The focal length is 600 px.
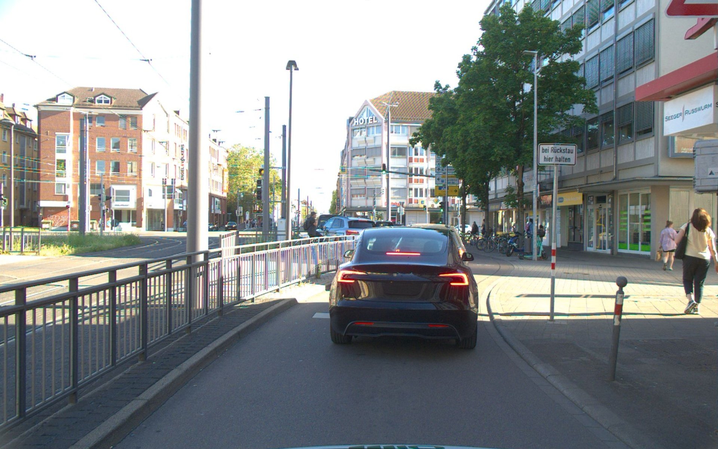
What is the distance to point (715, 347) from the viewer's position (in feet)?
24.0

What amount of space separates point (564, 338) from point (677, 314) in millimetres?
3338

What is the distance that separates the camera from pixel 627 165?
28413 mm

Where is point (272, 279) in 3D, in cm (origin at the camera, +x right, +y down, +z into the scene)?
(-170, 103, 1113)

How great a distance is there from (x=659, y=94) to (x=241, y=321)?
6990 mm

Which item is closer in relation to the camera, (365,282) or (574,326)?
(365,282)

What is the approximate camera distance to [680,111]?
894 cm

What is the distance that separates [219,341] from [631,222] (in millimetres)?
25239

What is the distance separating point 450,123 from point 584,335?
90.0 feet

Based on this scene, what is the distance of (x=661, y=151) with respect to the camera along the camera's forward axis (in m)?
25.6

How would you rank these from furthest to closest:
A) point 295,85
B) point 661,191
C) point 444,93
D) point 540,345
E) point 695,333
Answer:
1. point 444,93
2. point 661,191
3. point 295,85
4. point 695,333
5. point 540,345

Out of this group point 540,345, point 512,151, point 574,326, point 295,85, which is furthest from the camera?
point 512,151

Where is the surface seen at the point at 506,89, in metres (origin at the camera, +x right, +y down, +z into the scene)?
(6.36, -5.62, 27.21)

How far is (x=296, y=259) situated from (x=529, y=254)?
16763 millimetres

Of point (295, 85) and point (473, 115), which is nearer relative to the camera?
point (295, 85)

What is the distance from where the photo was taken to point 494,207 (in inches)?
1796

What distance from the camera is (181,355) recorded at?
20.4 feet

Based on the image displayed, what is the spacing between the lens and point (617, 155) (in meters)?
29.3

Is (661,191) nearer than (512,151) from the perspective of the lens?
Yes

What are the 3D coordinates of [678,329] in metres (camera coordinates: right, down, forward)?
(4.43, 1.46, 8.53)

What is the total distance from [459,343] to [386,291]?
1.19 metres

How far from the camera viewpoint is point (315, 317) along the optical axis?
9572mm

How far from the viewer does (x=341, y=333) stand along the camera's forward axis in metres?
7.40
